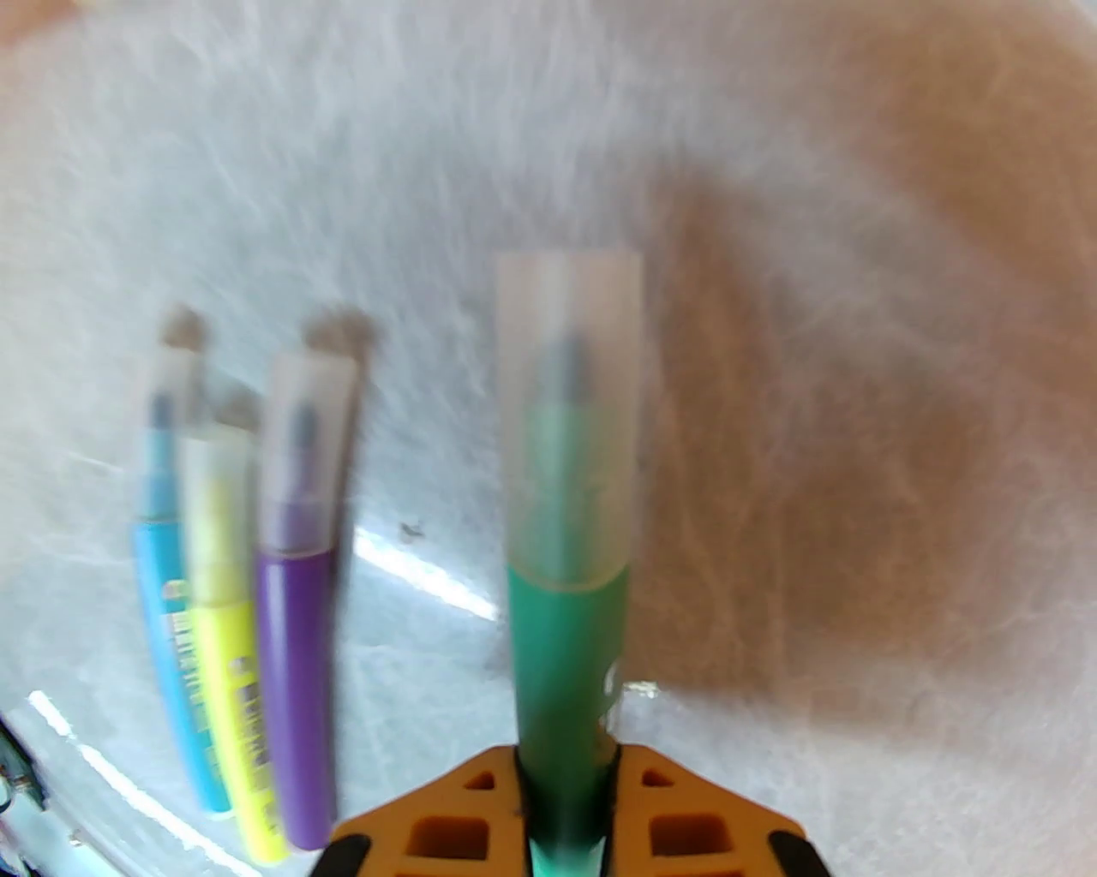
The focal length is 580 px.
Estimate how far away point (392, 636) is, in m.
0.11
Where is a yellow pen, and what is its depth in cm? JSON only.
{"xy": [218, 452], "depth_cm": 9.8}
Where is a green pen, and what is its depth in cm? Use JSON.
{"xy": [569, 312], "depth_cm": 5.5}
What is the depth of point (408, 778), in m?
0.12
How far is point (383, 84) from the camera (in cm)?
8.4
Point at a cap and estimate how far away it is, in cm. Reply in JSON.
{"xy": [306, 412], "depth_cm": 9.3}
